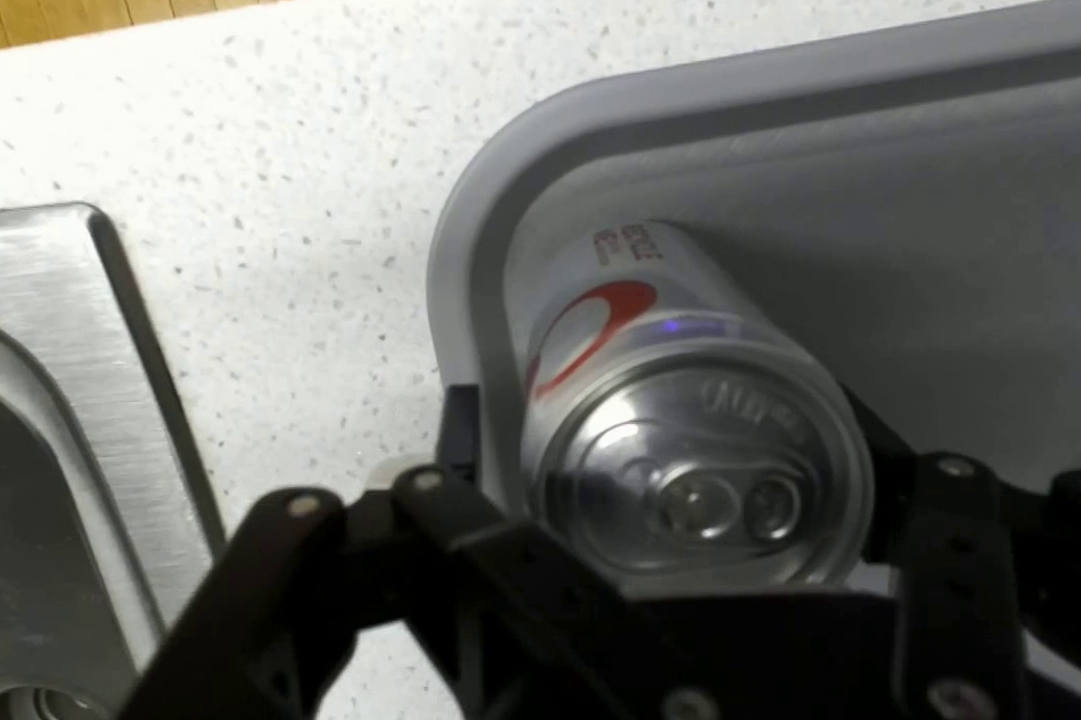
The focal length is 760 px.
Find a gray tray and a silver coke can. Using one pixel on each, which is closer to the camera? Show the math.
Gray tray: pixel (903, 170), depth ≈ 20.6 cm
Silver coke can: pixel (700, 472), depth ≈ 12.6 cm
Compare the depths: 12.6 < 20.6
Answer: silver coke can
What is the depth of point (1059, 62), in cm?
19.4
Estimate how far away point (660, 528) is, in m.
0.131
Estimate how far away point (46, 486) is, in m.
0.393
